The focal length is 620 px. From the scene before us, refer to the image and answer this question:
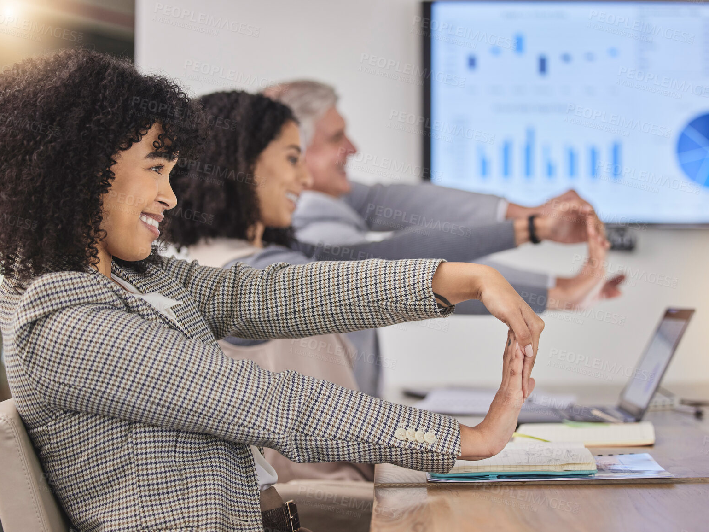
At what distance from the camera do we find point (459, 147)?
6.97 ft

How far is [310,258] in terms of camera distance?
1.94 metres

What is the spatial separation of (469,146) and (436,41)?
1.23ft

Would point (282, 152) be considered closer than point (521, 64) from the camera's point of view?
Yes

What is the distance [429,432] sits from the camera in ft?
2.57

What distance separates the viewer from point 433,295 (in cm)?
89

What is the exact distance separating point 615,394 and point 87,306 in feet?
5.29

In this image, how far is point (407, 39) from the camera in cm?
215

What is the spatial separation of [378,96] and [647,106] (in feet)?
2.99

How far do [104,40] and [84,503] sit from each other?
8.02 feet

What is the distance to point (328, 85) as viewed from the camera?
2163 mm

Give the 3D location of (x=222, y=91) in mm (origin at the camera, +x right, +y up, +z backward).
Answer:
(-373, 491, -1764)

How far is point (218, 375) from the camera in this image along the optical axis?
2.47 feet

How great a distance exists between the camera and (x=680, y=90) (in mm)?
2077

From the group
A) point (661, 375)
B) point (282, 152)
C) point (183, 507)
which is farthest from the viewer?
point (282, 152)

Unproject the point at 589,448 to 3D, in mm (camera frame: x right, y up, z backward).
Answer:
(418, -323, -1095)

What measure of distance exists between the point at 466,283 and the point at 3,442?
0.63 meters

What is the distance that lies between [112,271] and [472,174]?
144 centimetres

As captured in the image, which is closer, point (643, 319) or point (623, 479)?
point (623, 479)

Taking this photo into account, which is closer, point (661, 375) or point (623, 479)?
point (623, 479)

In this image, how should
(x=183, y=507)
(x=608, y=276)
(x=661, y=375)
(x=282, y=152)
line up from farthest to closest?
(x=608, y=276)
(x=282, y=152)
(x=661, y=375)
(x=183, y=507)

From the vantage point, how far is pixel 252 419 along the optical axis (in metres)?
0.75

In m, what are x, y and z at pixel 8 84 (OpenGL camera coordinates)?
(-0.47, 0.25, -0.86)
